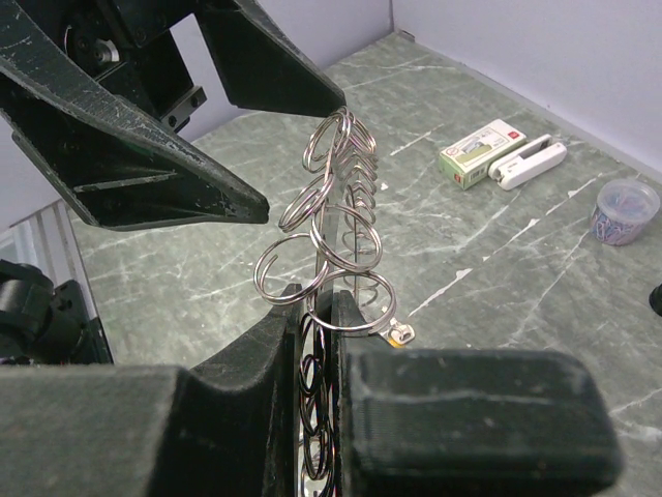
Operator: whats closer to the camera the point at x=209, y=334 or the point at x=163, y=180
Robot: The point at x=163, y=180 is closest.
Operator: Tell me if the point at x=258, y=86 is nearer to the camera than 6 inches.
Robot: No
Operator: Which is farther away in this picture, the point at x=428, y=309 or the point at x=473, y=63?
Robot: The point at x=473, y=63 is farther.
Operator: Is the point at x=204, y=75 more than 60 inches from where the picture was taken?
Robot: No
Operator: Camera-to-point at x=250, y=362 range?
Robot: Looks like 3.2 inches.
